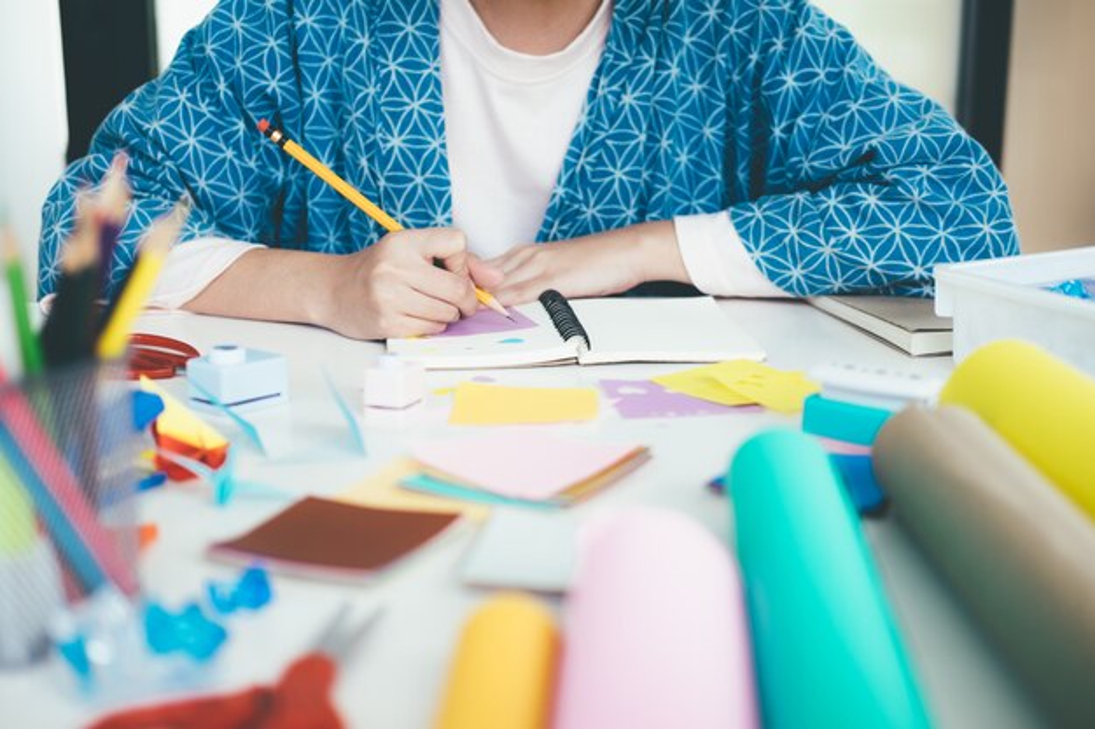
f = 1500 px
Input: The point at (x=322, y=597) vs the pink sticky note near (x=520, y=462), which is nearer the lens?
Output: point at (x=322, y=597)
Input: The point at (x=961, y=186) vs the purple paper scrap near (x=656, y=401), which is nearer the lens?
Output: purple paper scrap near (x=656, y=401)
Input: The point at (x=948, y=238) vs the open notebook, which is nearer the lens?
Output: open notebook
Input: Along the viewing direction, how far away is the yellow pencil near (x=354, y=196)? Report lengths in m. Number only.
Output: 0.888
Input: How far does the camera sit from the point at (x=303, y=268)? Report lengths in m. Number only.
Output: 0.873
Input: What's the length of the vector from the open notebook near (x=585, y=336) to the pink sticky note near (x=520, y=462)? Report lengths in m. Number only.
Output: 0.203
